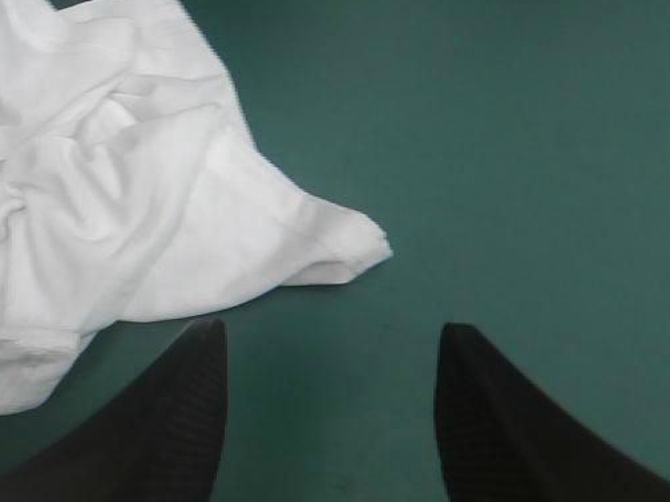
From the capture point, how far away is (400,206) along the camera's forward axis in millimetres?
382

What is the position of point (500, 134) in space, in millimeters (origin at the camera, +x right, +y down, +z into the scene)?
(99, -70, 392)

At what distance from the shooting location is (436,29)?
39.6 centimetres

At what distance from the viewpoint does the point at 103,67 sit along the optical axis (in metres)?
0.368

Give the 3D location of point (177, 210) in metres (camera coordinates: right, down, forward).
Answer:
(-0.087, -0.022, 0.361)

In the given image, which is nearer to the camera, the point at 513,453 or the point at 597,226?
the point at 513,453

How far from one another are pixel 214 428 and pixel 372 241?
26.4 cm

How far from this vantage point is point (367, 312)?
0.373 m

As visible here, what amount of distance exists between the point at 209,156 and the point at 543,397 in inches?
11.42

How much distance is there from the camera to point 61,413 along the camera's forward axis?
0.352 metres

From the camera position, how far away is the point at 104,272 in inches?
14.09

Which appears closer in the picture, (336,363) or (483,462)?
(483,462)

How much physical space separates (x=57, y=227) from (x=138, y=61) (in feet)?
0.343

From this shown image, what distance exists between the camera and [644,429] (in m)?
0.378

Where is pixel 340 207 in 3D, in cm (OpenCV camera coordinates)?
(0.3, -2.4, 36.7)

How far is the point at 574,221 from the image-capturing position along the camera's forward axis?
15.35 inches

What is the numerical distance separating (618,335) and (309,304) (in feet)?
0.580

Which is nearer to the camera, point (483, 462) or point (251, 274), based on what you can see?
point (483, 462)

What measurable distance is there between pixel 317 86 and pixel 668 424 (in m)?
0.274

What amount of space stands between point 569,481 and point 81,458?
54 mm

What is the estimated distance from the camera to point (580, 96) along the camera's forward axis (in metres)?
0.400
